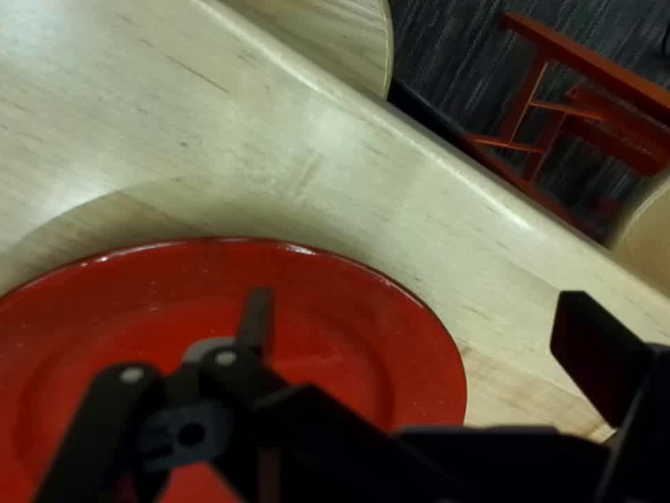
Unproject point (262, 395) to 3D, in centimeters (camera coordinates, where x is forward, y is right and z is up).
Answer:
(9.8, -1.4, -2.8)

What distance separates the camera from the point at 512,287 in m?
0.263

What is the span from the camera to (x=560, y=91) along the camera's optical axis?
129.9 cm

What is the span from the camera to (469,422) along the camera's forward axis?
32.3cm

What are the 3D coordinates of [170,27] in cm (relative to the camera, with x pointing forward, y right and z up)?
(16.6, -5.4, 7.3)

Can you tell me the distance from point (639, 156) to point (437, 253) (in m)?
1.182

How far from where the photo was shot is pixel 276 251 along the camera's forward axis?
194mm

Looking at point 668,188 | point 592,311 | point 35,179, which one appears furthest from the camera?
point 668,188

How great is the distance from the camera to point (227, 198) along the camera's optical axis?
20.5 centimetres

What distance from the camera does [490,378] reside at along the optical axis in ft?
0.991

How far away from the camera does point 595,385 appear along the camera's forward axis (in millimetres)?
138

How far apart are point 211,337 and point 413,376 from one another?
0.102 meters

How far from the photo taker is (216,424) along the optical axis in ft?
0.368

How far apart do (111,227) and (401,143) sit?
12.1cm

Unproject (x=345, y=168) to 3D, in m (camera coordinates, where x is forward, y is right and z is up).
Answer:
(0.207, 0.004, 0.033)

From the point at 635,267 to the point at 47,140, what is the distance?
2.393 ft

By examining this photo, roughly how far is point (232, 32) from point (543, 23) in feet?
4.049

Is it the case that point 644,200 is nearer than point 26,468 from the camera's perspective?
No

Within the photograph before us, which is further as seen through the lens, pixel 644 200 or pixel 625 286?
pixel 644 200

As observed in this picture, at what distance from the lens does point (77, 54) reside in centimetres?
16.6

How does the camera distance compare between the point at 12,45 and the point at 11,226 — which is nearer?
the point at 12,45

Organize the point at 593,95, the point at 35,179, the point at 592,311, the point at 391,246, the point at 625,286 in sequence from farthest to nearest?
the point at 593,95, the point at 625,286, the point at 391,246, the point at 35,179, the point at 592,311

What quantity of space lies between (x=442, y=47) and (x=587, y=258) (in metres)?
1.010
